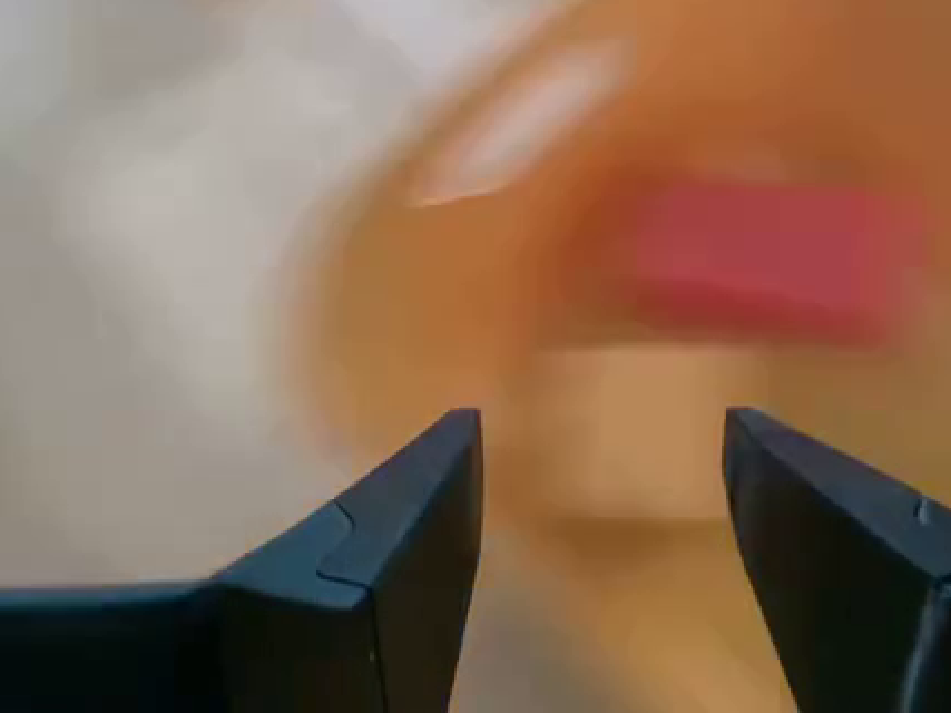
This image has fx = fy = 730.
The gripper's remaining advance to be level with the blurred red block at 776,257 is 0.060m.
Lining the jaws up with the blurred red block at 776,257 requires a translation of 0.041m right and 0.011m up.
